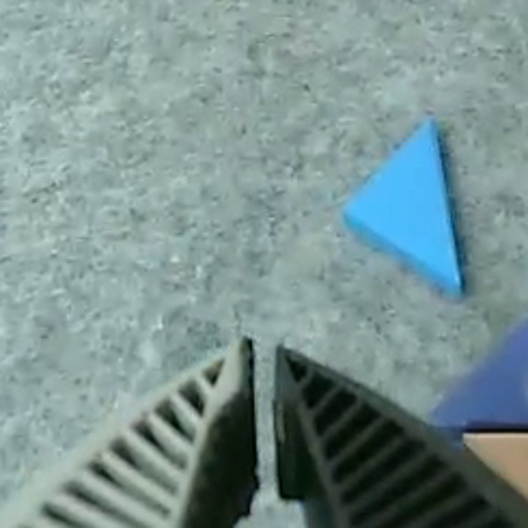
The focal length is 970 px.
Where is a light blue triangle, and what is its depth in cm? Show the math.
Location: (399, 207)
Endpoints: (346, 223), (448, 206)
Span in pixels = √((448 - 346)² + (223 - 206)²) = 103 px
Physical span ≈ 2.4 cm
Depth = focal length · physical span / span in pixels = 970 · 2.4 / 103 = 22.6 cm
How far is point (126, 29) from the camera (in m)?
0.269
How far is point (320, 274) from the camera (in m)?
0.217
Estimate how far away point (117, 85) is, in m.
0.256
